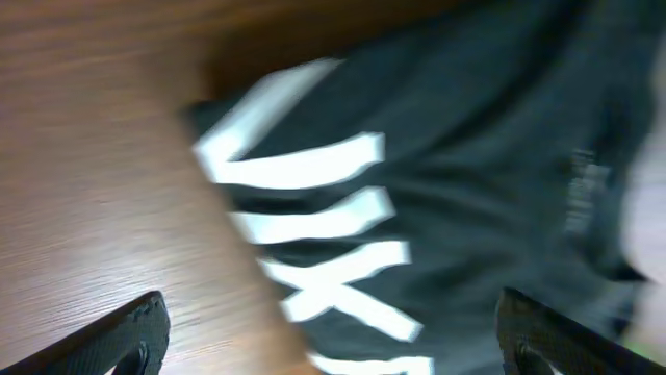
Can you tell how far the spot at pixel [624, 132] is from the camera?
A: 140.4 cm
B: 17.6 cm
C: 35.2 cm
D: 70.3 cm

B

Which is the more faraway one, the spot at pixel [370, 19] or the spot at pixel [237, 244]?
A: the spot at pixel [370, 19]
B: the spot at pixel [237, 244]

B

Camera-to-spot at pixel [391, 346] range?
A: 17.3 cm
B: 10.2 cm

A

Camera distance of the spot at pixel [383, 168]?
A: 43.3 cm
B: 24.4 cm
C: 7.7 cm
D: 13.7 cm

D

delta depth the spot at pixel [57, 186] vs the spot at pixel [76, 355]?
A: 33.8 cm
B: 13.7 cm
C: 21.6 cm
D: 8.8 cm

D

